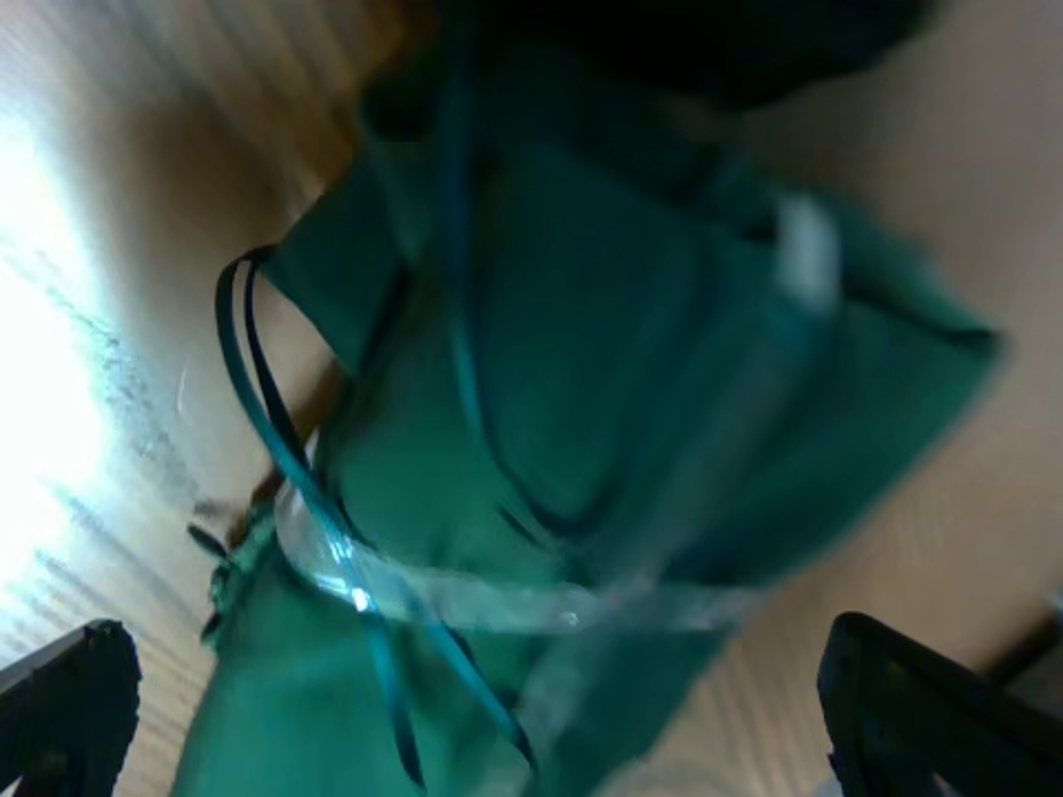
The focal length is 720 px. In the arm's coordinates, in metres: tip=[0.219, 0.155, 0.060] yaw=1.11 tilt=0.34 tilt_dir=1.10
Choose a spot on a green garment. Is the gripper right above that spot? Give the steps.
Green garment: pixel (623, 211)
Where the gripper would land: (395, 517)
Gap right in the picture ~ 0.037 m
Gap up in the picture ~ 0.049 m
Picture right, in the arm's axes = (cos(yaw), sin(yaw)) = (cos(1.11), sin(1.11)) = (0.445, 0.896)
Picture up, in the arm's axes = (-sin(yaw), cos(yaw)) = (-0.896, 0.445)
Move = gap right * picture right + gap up * picture up = 0.037 * (0.445, 0.896) + 0.049 * (-0.896, 0.445) = (-0.027, 0.055) m
Target = tip + move = (0.219, 0.155) + (-0.027, 0.055) = (0.192, 0.210) m
Length of the move = sqrt((-0.027)**2 + 0.055**2) = 0.061 m
Lined up (within 0.02 m)? 0.061 >= 0.02, so no
